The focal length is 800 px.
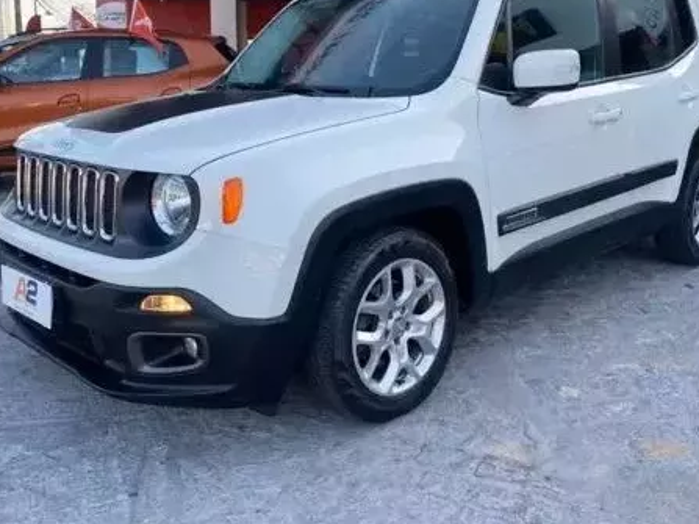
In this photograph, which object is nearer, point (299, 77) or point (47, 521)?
point (47, 521)

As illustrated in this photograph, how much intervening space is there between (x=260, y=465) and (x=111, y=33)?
21.4 feet

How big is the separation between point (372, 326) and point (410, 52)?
1.25 meters

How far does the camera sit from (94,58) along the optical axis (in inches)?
326

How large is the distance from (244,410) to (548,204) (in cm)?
166

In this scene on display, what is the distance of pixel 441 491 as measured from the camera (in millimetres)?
2814

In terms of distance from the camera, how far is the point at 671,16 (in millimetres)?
4751

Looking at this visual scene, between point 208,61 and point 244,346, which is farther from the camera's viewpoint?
point 208,61

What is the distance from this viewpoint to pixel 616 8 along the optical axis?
4.26m

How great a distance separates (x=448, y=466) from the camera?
2.96 m

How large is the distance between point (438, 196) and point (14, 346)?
7.84ft

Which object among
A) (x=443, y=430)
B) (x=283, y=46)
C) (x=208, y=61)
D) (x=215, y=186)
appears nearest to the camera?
(x=215, y=186)

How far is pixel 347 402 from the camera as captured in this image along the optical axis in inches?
120

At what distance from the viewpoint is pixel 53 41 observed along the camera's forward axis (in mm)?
8185

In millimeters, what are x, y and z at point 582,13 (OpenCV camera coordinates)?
(1204, -1283, 4026)

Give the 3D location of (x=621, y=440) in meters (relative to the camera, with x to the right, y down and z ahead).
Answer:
(1.04, 0.68, 3.10)

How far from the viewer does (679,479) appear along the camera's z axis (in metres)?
2.83

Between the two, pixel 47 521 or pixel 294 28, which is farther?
pixel 294 28

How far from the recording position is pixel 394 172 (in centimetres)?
298

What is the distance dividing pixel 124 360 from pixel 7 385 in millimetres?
1276

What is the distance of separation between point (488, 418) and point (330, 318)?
0.86 m

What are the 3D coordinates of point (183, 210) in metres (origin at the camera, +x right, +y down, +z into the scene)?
(-0.55, -0.17, 2.69)

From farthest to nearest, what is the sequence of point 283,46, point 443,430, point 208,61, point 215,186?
point 208,61 > point 283,46 > point 443,430 > point 215,186
